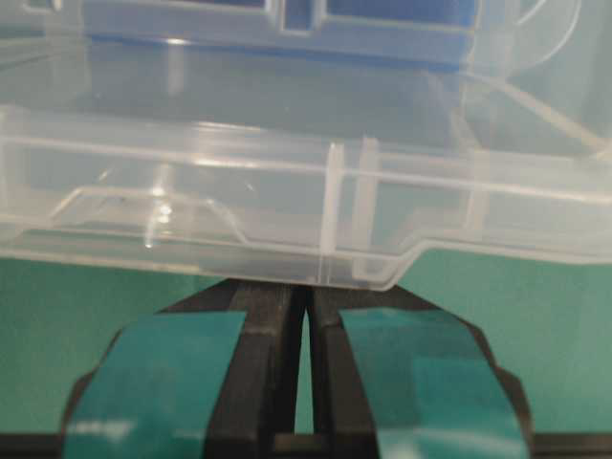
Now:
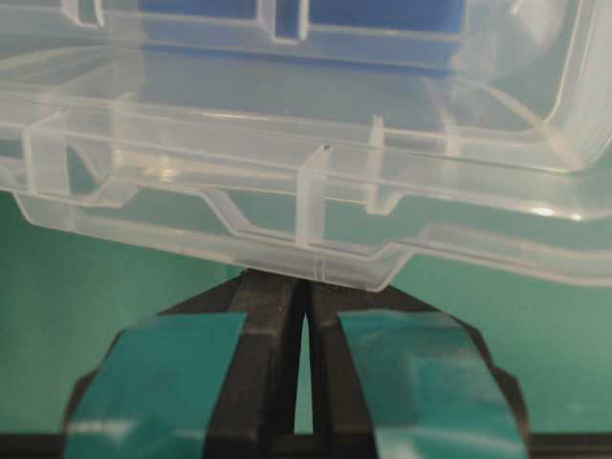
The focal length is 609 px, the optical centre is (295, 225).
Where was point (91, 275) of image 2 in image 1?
[37, 306]
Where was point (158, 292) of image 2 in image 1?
[116, 325]
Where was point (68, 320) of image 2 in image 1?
[13, 357]
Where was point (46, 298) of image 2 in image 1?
out of view
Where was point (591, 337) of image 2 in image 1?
out of view
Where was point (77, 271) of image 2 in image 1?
[22, 300]
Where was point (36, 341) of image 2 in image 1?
out of view
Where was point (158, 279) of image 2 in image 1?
[116, 310]
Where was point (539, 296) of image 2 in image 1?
[565, 330]
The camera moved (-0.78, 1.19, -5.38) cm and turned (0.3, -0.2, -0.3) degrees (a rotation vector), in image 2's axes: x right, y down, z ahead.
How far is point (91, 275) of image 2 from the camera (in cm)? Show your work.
Match in image 1: (37, 306)
Lens distortion: small
With the camera's turn undone = (37, 306) rotated by (-0.3, 0.2, 0.3) degrees = (39, 308)
Disparity in x = 39 - 91 = -52 px
Pixels from centre = 39 - 295 = -256 px
Depth = (focal length * move right - pixels from centre * move ahead) / disparity = (609 * (-0.78) - (-256) * (-5.38)) / (-52) = (-475.02 - 1377.28) / (-52) = -1852.3 / (-52) = 35.6 cm
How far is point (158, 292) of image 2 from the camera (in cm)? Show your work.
Match in image 1: (116, 325)
Lens distortion: small
With the camera's turn undone = (116, 325) rotated by (-0.3, 0.2, 0.3) degrees = (118, 327)
Disparity in x = 118 - 158 = -40 px
Pixels from centre = 118 - 295 = -177 px
Depth = (focal length * move right - pixels from centre * move ahead) / disparity = (609 * (-0.78) - (-177) * (-5.38)) / (-40) = (-475.02 - 952.26) / (-40) = -1427.28 / (-40) = 35.7 cm
